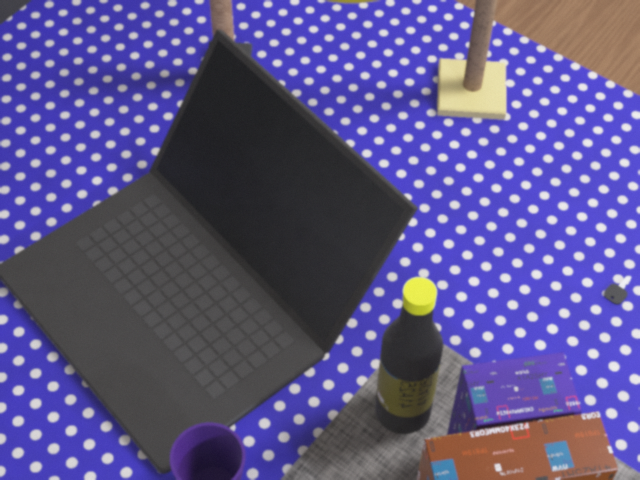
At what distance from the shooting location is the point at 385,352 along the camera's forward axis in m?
1.150

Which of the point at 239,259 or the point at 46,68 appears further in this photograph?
the point at 46,68

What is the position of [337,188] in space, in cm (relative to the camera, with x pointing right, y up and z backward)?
(1.8, 5.4, -126.3)

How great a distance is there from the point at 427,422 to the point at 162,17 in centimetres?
68.3

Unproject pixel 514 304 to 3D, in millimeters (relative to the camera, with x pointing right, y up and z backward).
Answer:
(220, -73, -1349)

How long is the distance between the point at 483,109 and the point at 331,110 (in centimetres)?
19.1

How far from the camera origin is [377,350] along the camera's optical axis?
131.3 centimetres

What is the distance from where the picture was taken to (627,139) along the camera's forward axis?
1.491 m

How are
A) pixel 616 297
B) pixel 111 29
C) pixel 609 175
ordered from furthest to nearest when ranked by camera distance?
pixel 111 29, pixel 609 175, pixel 616 297

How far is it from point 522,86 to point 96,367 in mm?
655

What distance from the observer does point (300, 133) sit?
1.287 meters

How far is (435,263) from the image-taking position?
138.0 cm

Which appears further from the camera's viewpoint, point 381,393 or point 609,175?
point 609,175

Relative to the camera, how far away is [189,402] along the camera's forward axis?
4.137ft

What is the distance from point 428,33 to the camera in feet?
5.228

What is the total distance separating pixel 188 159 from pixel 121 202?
0.316 ft

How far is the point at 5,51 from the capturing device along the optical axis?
156.7 centimetres

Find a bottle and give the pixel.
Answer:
[409,362]
